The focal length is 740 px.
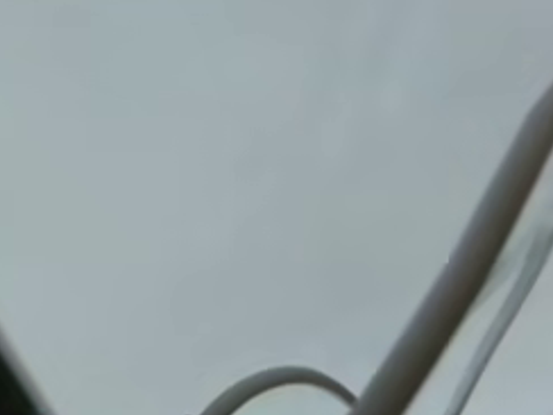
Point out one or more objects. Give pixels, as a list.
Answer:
- white cable [429, 318]

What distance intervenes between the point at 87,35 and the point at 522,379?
32.8cm

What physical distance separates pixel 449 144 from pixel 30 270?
23.0cm

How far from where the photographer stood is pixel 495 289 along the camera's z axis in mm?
384

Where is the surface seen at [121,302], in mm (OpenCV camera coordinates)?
(-90, 55, 415)

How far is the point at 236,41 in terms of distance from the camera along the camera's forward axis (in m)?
0.27

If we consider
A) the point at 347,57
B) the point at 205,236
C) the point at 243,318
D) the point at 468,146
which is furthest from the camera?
the point at 243,318

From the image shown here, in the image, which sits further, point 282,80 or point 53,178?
point 53,178

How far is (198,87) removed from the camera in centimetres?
28.7

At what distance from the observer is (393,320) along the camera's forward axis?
0.41 m

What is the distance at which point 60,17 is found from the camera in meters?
0.26

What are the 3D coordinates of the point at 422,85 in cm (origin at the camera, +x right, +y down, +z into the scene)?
(5.2, -4.5, 28.3)

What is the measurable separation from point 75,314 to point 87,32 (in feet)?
0.70

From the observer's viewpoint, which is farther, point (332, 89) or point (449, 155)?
point (449, 155)

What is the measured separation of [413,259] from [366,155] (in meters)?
0.08

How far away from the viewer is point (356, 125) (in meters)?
0.30

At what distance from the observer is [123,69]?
280 millimetres

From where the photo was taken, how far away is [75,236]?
0.37m
